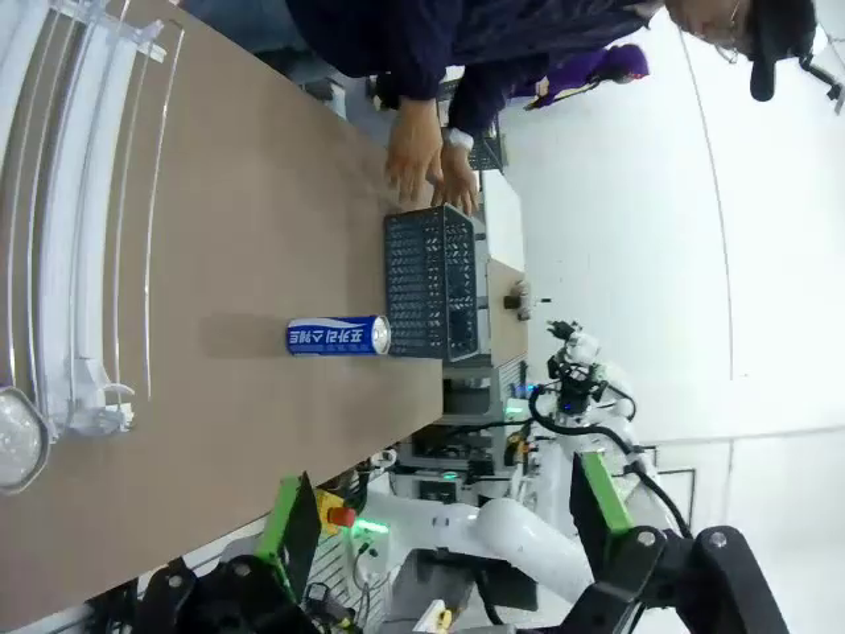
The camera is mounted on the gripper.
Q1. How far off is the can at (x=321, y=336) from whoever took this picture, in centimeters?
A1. 60.4 cm

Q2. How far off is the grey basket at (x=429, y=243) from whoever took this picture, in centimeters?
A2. 86.7 cm

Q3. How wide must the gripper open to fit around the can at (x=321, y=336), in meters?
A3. 0.048 m

